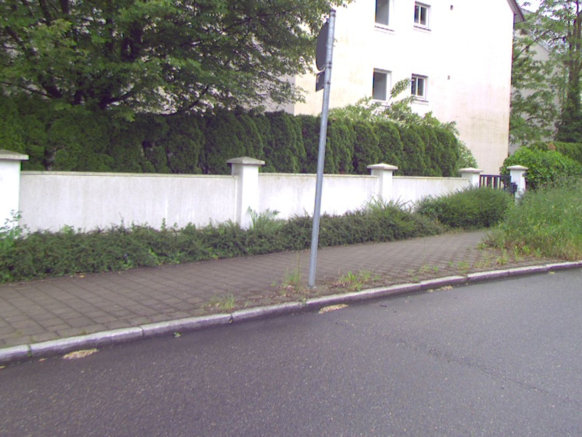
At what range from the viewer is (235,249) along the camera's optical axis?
8.71m

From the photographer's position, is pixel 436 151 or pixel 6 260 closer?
pixel 6 260

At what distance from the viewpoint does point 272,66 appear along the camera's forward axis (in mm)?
10336

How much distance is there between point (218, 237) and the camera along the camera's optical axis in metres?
8.74

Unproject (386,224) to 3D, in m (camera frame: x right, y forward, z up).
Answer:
(1.92, 11.19, -0.12)

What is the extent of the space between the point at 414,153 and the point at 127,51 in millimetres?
7141

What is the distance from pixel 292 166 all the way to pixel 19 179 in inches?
201

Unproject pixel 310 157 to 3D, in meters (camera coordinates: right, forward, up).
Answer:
(0.40, 11.39, 1.21)

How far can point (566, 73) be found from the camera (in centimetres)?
2798

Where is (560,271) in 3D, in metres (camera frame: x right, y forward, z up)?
(4.06, 8.41, -0.76)

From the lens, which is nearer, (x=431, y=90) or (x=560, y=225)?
(x=560, y=225)

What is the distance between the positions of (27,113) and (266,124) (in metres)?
4.39

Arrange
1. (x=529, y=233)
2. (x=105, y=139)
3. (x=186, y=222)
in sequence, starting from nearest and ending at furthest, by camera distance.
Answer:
1. (x=105, y=139)
2. (x=186, y=222)
3. (x=529, y=233)

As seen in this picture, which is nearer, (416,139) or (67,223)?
(67,223)

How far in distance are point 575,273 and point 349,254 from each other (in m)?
3.42

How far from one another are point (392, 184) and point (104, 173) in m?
6.64

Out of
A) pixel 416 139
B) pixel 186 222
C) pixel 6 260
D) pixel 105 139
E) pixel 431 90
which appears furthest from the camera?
pixel 431 90

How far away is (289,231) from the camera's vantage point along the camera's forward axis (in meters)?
9.76

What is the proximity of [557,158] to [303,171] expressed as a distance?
1004 centimetres

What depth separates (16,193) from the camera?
282 inches

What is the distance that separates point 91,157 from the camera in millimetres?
8207

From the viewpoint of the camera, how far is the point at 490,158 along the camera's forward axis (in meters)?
23.4

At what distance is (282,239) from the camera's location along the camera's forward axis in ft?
30.4
